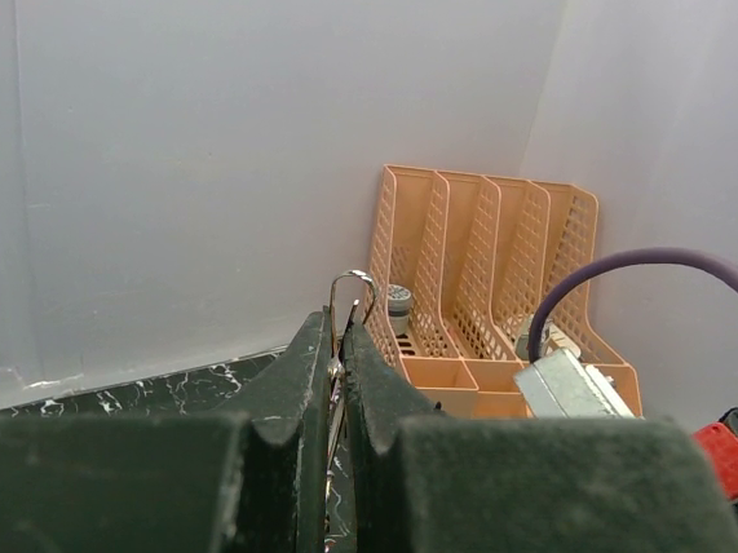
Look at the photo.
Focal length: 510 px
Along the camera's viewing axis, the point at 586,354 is 31 inches out.
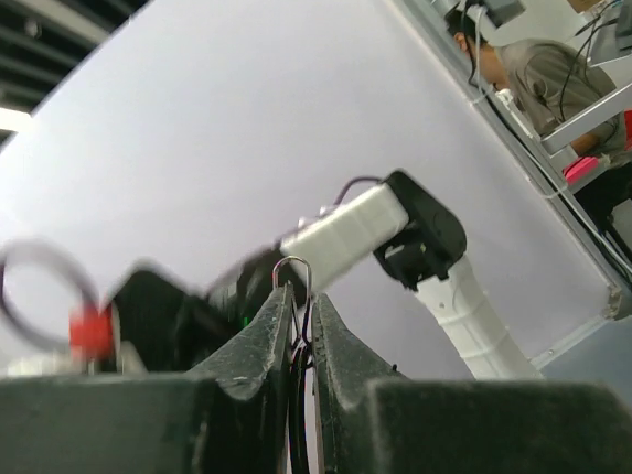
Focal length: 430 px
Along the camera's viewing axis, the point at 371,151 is 30 inches out.
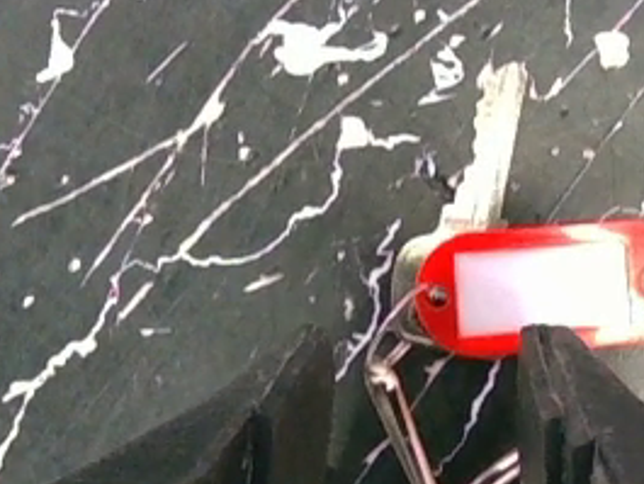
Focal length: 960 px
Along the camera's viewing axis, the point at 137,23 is 7 inches out.
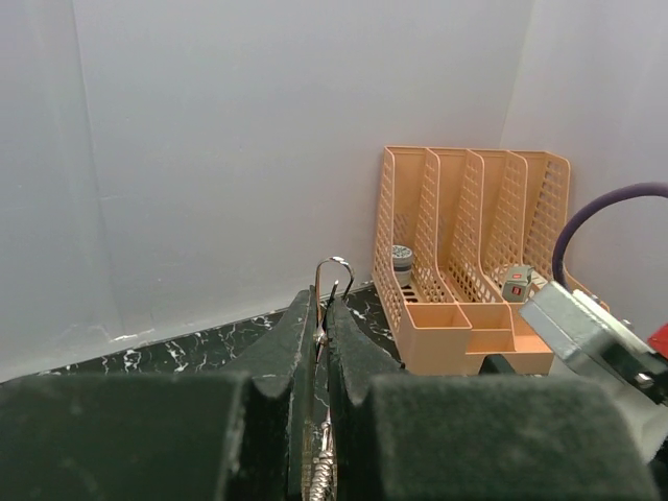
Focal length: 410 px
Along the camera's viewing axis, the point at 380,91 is 28 inches out.
